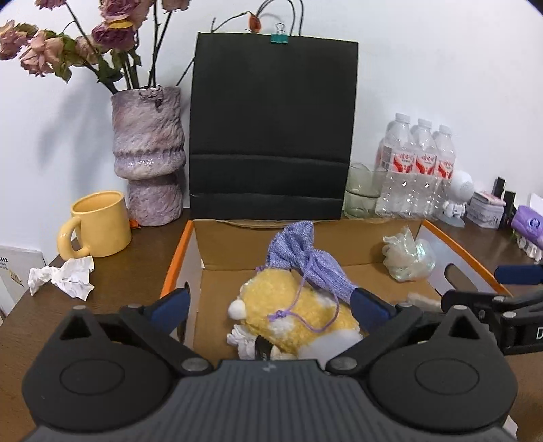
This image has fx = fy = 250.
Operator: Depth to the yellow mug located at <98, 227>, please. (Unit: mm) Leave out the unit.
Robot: 308
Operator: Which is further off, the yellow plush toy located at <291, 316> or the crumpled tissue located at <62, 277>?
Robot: crumpled tissue
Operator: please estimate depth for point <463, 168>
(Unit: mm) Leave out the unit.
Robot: 519
